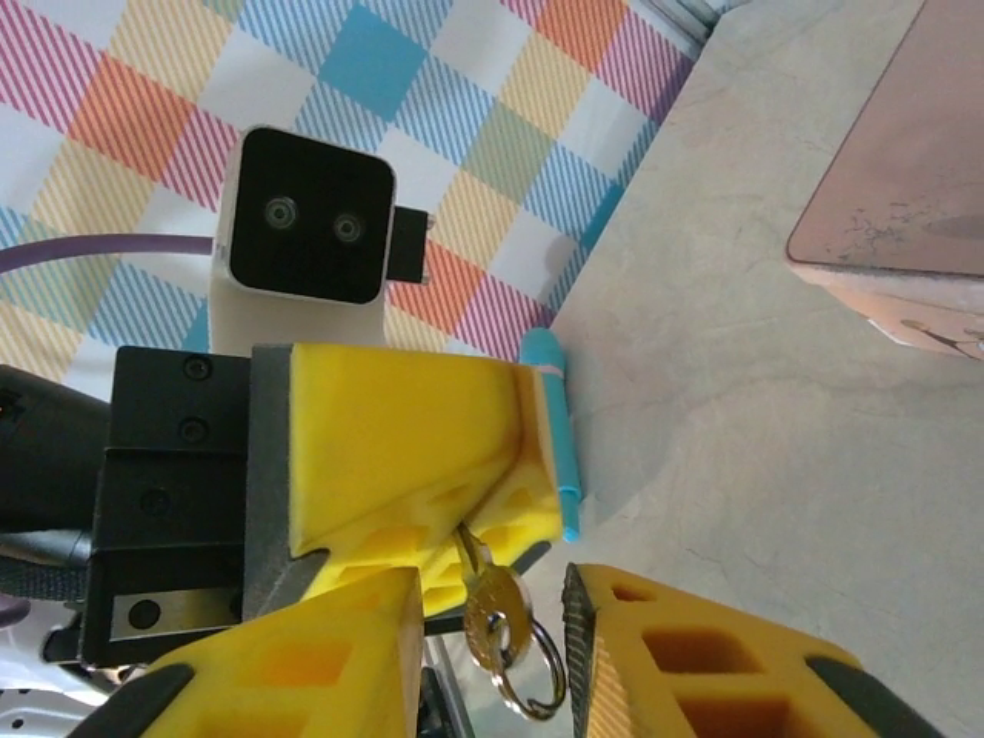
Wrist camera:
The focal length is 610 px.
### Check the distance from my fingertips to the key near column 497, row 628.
0.4 centimetres

